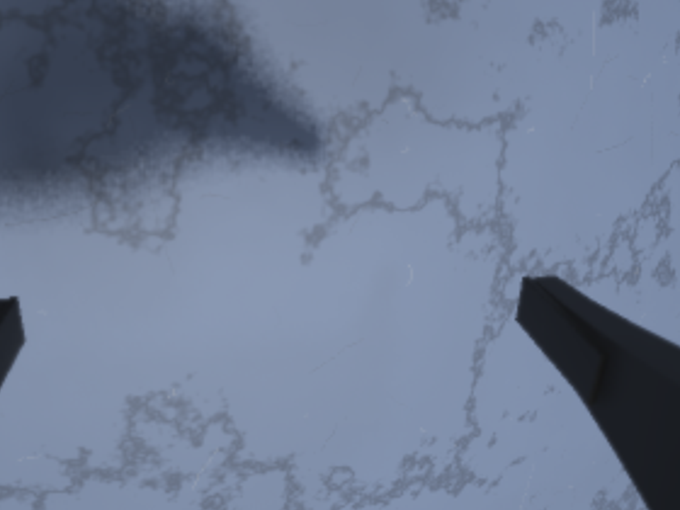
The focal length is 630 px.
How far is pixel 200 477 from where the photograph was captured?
21.7cm

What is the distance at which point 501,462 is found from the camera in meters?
0.292

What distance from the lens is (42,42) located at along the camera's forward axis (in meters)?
0.144

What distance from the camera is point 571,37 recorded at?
224 mm

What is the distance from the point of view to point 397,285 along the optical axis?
223mm

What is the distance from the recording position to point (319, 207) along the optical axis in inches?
7.81

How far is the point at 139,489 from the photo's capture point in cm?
20.8
